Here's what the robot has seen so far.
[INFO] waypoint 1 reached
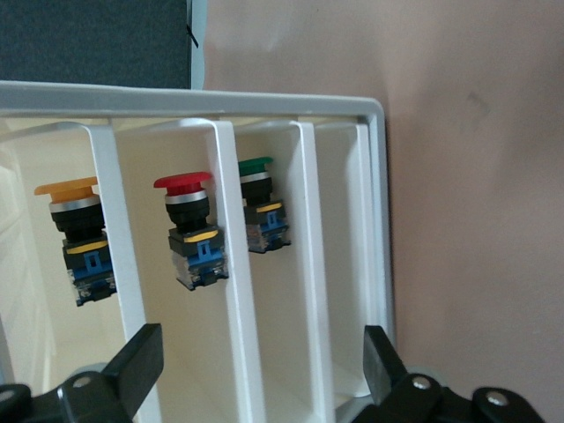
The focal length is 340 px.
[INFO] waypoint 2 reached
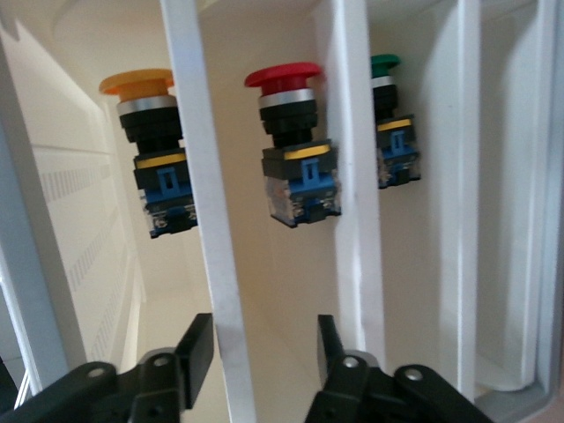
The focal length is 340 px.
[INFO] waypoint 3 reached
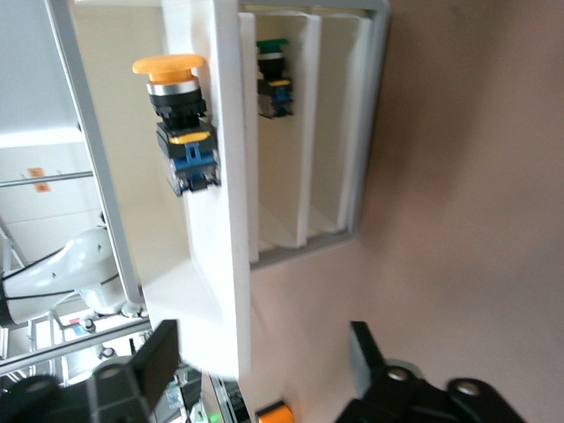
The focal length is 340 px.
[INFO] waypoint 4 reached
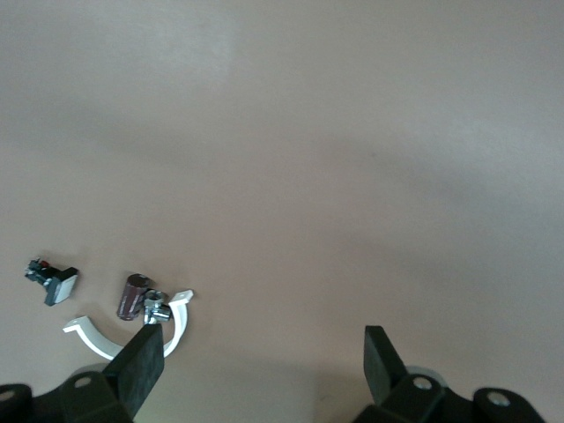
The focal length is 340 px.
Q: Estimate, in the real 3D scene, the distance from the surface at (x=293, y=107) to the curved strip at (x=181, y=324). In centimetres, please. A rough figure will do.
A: Approximately 33 cm.
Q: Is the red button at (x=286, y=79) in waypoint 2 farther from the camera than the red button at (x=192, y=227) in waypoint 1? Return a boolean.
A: False
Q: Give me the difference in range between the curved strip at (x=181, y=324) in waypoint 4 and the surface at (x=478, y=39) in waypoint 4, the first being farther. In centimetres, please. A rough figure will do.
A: Approximately 12 cm.
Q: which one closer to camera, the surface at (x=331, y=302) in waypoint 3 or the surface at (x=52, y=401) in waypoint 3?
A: The surface at (x=52, y=401) in waypoint 3.
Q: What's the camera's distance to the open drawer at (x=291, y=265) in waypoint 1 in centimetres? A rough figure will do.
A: Approximately 29 cm.
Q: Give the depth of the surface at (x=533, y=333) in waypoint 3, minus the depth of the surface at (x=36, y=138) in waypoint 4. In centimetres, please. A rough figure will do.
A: -15 cm.
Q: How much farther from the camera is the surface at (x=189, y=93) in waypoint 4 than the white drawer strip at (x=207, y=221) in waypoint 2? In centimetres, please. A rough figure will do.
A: 27 cm.
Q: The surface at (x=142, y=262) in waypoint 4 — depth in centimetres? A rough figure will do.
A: Approximately 47 cm.
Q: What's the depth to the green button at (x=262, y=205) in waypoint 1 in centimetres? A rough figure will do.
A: Approximately 28 cm.
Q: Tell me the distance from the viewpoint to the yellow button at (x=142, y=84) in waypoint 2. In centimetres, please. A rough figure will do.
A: Approximately 15 cm.
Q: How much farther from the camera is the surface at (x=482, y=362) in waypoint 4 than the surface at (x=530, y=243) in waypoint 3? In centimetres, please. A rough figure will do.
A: 23 cm.
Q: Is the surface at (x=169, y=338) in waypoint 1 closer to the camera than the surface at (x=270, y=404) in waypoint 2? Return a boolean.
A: False
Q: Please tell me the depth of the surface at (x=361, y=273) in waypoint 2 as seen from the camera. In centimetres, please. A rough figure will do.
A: Approximately 16 cm.
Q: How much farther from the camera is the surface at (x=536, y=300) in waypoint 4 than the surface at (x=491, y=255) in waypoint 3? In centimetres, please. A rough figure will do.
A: 17 cm.
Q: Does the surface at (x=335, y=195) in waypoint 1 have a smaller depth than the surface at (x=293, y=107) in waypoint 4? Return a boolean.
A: True
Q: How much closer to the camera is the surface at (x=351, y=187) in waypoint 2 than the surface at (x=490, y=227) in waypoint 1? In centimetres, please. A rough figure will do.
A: 8 cm.
